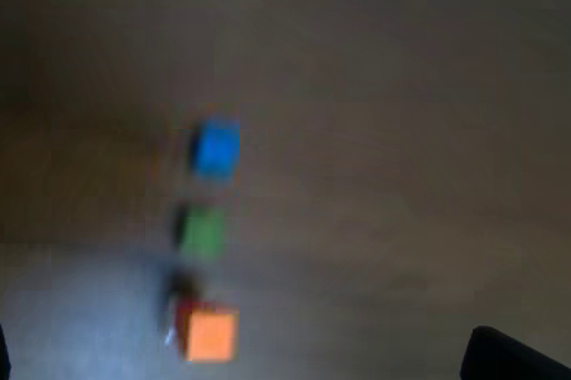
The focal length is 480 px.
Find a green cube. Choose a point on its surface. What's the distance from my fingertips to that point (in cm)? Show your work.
Where the fingertips would meet: at (230, 356), depth ~ 9.6 cm
Green cube: at (204, 220), depth ~ 36.4 cm
Forward = object depth - fingertip depth = 36.4 - 9.6 = 26.8 cm
Right of the fingertips ~ -1.9 cm
Down from the fingertips ~ -0.5 cm
Straight-line distance = sqrt(forward**2 + right**2 + down**2) = sqrt(26.8**2 + (-1.9)**2 + (-0.5)**2) = 26.9 cm
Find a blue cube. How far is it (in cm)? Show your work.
Position in the image: (215, 151)
Opposite edges: (193, 149), (237, 149)
Size in the image = 237 - 193 = 44 px
Real size ~ 3.3 cm
Depth = focal length * real size / size in the image = 480 * 3.3 / 44 = 36.0 cm
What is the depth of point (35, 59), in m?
0.34
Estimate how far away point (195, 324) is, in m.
0.28
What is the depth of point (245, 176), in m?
0.38
